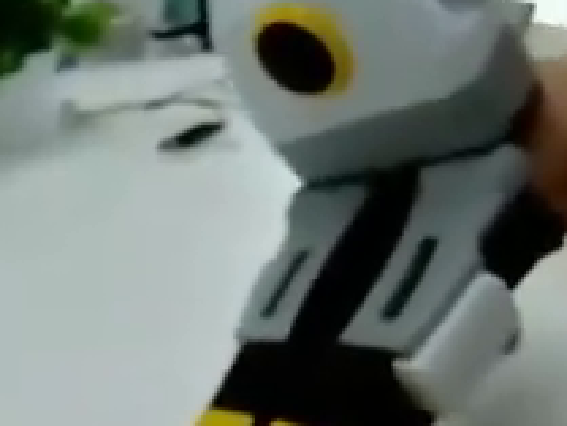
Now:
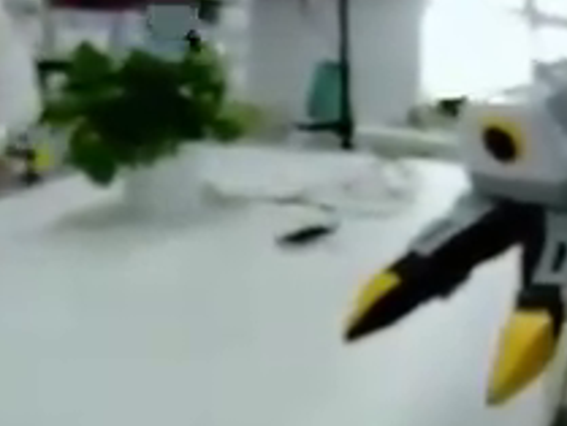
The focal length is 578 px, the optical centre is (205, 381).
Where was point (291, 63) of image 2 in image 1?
out of view
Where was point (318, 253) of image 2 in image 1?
[209, 153]
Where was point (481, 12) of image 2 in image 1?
out of view
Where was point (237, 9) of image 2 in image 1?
out of view
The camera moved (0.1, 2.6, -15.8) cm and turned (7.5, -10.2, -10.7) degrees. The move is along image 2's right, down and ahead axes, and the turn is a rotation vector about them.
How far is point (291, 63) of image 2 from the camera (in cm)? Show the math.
In image 1: out of view, so can't triangulate
Depth ≈ 424.1 cm
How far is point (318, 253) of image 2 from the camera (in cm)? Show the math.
In image 1: (209, 153)
Lens distortion: too large to triangulate
Depth ≈ 72.4 cm
